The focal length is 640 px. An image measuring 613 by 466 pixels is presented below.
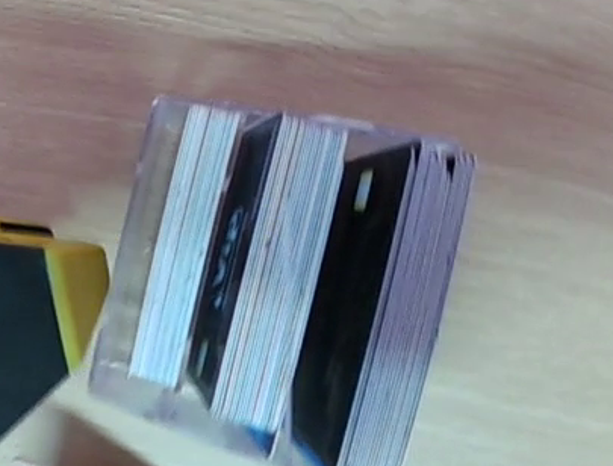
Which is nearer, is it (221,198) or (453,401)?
(221,198)

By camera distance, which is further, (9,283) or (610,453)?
(610,453)

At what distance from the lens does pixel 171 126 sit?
19.5 cm

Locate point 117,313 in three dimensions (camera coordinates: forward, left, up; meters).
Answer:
(0.195, 0.060, -0.025)

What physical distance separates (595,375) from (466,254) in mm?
69

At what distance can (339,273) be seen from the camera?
17.2 cm

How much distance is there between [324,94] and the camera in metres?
0.24

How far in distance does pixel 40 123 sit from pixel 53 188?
0.102ft

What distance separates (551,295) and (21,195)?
0.22 metres

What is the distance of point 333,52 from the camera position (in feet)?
0.80

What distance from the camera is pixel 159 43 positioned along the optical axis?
255mm

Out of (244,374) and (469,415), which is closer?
(244,374)

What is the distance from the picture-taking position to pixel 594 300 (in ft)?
0.73

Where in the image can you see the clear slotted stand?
[282,279]

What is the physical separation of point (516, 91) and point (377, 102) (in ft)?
0.18

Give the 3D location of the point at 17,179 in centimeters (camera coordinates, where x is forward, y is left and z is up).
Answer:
(25.9, 12.6, 2.5)

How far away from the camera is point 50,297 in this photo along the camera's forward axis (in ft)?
0.52

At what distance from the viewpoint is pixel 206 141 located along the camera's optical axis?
0.19m
